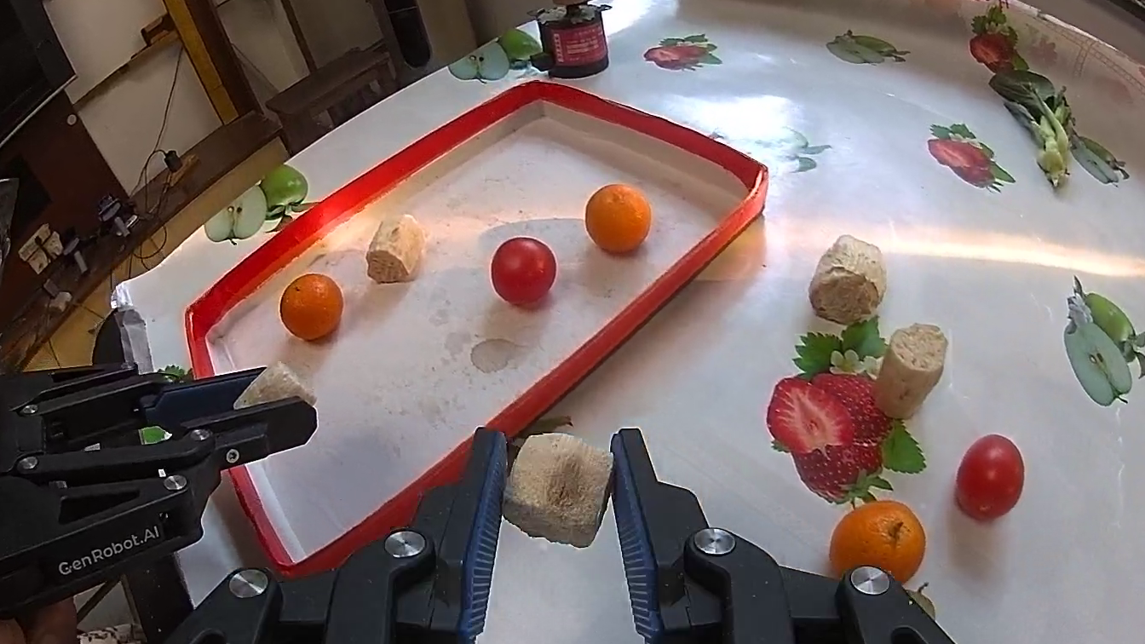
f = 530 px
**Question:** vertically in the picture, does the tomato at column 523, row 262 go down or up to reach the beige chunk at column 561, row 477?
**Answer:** Down.

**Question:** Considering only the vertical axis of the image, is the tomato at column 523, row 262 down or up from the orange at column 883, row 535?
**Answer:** Up.

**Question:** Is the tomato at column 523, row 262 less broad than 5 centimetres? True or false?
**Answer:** True.

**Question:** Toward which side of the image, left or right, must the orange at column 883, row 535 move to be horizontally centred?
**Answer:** Left.

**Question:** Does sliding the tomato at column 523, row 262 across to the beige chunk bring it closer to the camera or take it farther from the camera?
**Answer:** Closer.

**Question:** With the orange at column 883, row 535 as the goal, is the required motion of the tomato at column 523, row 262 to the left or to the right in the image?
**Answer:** Right.

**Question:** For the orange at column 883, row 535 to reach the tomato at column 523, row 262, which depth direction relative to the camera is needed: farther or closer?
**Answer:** Farther.

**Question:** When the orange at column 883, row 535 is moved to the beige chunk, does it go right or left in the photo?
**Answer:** Left.

